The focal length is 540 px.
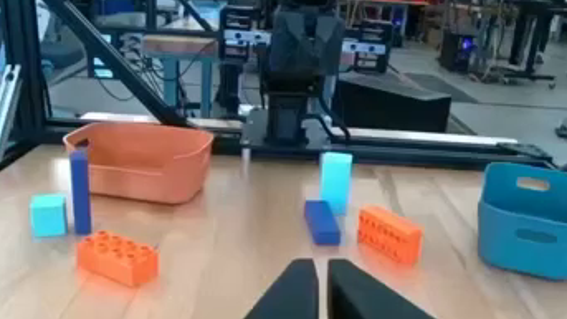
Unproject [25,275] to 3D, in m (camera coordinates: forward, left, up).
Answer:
(0.424, 0.209, -0.094)

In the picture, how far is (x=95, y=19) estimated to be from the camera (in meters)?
2.066

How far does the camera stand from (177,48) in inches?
76.34

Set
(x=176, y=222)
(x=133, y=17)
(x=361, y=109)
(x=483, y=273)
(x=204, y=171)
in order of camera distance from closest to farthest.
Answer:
(x=483, y=273) → (x=176, y=222) → (x=204, y=171) → (x=133, y=17) → (x=361, y=109)

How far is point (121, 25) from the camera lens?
2028 mm

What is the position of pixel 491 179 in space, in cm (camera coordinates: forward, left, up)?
(58.4, -22.7, -2.2)

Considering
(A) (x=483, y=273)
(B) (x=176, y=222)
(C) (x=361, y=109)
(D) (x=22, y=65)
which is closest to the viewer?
(A) (x=483, y=273)

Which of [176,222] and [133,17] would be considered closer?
[176,222]

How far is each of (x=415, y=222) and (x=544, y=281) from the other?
0.475ft

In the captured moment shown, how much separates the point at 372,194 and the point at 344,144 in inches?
5.62

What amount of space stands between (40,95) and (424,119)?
2078mm

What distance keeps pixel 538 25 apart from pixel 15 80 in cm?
544.4

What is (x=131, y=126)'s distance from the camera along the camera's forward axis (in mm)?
638

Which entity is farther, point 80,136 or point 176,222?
point 80,136

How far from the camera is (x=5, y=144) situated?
0.685 meters

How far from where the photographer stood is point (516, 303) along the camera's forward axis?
43.0 centimetres

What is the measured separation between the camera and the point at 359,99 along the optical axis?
8.883 ft

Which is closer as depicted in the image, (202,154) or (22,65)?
(202,154)

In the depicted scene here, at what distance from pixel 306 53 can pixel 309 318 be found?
1.646ft

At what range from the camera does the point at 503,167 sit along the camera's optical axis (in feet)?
1.919

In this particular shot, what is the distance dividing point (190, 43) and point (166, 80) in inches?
6.55

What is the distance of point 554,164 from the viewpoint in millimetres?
745

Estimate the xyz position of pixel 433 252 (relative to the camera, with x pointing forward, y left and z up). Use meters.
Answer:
(0.509, -0.144, -0.089)
